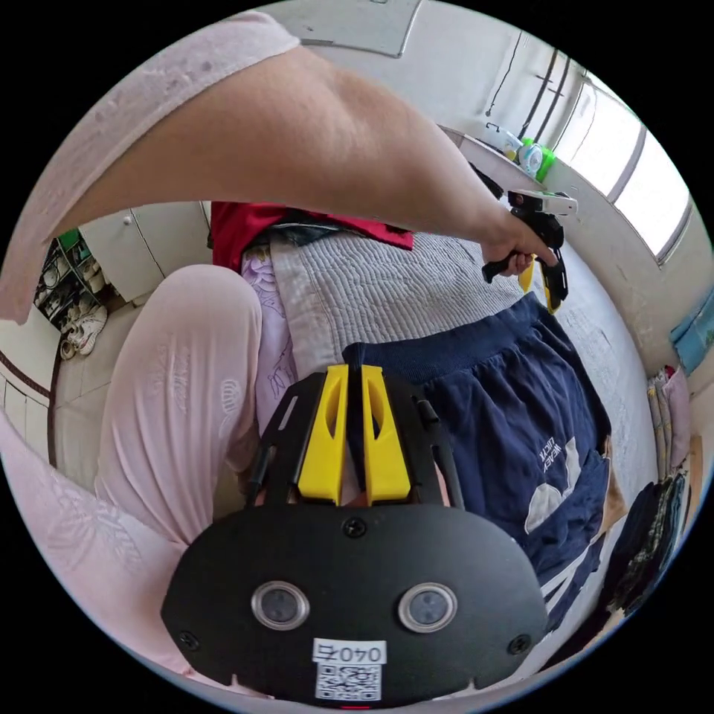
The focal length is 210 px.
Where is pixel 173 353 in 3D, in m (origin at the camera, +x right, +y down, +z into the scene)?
(-0.133, -0.008, 0.117)

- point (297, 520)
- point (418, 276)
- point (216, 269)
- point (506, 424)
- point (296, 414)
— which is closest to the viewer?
point (297, 520)

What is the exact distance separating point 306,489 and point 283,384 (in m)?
0.140

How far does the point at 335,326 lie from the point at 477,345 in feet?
0.545

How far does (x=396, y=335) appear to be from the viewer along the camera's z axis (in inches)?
8.52

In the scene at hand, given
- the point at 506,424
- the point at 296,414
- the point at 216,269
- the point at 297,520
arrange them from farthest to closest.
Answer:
the point at 506,424, the point at 216,269, the point at 296,414, the point at 297,520

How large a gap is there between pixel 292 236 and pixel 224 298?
0.549ft

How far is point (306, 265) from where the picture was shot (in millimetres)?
243

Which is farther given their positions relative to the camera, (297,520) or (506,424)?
(506,424)

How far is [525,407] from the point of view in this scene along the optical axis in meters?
0.197

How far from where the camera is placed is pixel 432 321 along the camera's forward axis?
23.2cm

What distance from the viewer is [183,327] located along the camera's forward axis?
0.395ft

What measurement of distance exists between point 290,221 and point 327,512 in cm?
32.7

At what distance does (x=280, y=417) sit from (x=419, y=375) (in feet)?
0.467

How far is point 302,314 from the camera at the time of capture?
0.694 ft

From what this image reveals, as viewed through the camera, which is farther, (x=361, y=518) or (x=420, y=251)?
(x=420, y=251)

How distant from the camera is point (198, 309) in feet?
0.414

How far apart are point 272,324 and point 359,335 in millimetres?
93

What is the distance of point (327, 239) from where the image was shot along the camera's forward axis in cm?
26.6

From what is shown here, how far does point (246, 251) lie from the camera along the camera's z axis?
26.4 cm

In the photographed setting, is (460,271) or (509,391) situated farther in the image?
(460,271)

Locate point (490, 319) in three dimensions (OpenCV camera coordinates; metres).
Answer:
(0.187, -0.063, 0.251)

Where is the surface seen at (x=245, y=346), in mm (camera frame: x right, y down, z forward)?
(-95, -16, 165)
